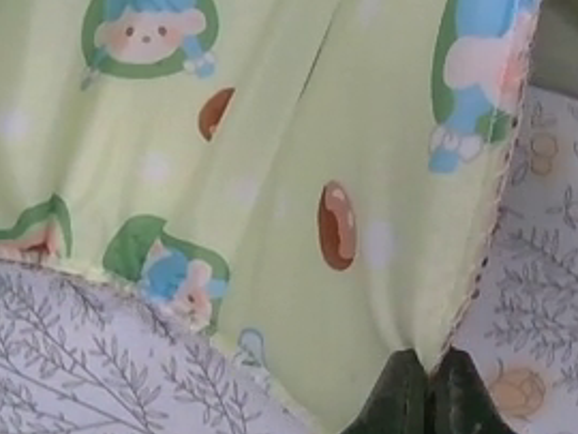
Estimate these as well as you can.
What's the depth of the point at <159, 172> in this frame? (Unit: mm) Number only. 270
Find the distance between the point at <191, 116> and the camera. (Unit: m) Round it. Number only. 0.27
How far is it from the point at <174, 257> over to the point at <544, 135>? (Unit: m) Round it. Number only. 0.12
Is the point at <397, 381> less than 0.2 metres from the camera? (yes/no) yes
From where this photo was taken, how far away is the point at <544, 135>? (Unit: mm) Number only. 270
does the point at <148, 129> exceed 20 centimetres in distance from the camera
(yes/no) yes
